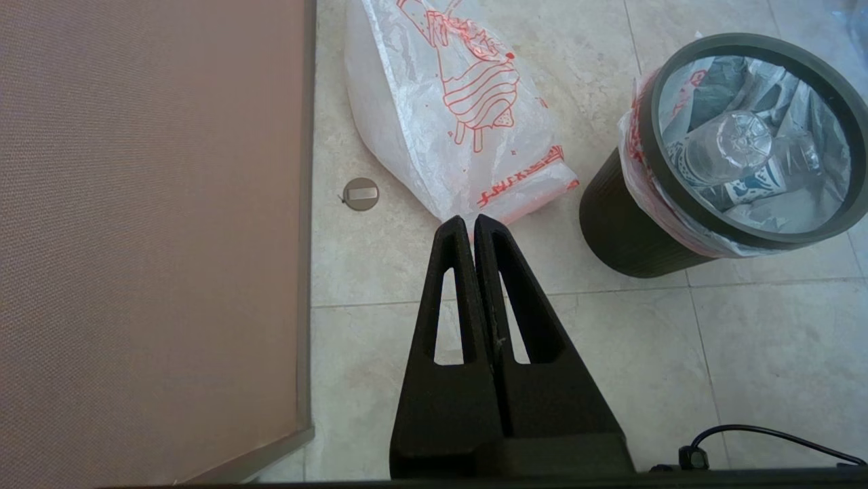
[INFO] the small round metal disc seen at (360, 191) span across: 57mm
